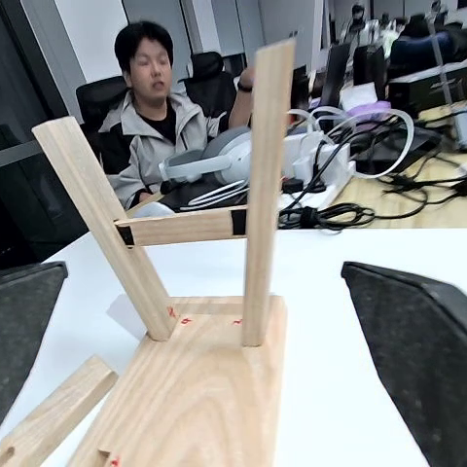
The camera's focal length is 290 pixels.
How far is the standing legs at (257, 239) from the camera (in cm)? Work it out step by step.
Physical span ≈ 21.4 cm
Edge pixels: (248, 345), (276, 43)
Apparent span = √((276 - 248)² + (345 - 43)²) = 303 px
Depth = focal length × physical span / apparent span = 290 × 21.4 / 303 = 20.5 cm
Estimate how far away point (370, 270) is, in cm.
8.1
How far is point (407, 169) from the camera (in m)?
0.562
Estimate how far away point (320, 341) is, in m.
0.270
